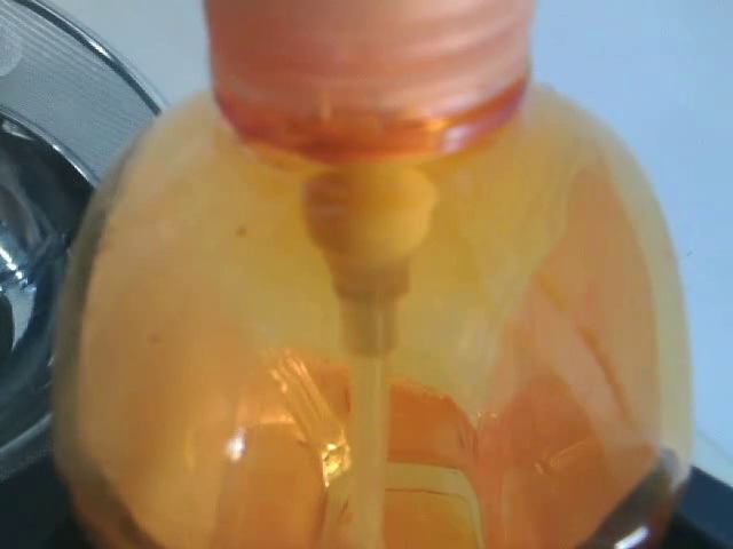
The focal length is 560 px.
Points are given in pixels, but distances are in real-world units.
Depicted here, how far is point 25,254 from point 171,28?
25.2 centimetres

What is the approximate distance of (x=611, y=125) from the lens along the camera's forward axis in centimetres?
38.5

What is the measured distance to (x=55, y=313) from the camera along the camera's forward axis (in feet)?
0.63

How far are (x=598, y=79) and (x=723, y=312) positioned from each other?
19.2cm

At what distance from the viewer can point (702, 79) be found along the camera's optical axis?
34.9cm

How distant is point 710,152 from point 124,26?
1.258ft

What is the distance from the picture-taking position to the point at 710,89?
35.0 cm

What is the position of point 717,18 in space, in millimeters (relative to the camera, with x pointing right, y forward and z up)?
(206, 332, 136)

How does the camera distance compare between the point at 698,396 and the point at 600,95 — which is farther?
the point at 698,396

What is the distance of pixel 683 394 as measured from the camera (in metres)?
0.44

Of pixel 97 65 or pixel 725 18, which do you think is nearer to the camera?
pixel 97 65

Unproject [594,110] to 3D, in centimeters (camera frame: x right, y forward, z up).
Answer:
(15.5, 38.5, 9.6)

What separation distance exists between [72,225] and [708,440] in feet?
1.57

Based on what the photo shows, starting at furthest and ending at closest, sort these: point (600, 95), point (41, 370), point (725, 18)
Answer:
1. point (600, 95)
2. point (725, 18)
3. point (41, 370)

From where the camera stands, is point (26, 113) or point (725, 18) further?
point (725, 18)

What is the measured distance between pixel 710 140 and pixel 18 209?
38.1 centimetres

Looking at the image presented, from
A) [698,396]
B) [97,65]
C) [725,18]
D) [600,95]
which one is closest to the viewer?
[97,65]

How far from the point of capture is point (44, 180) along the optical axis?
191 mm

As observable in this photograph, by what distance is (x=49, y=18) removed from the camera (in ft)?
0.74

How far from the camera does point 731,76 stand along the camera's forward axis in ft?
1.12

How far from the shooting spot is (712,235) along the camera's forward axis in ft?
1.28

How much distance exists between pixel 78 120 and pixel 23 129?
43 millimetres

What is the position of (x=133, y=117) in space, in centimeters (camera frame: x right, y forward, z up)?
(-9.4, 23.1, 5.5)
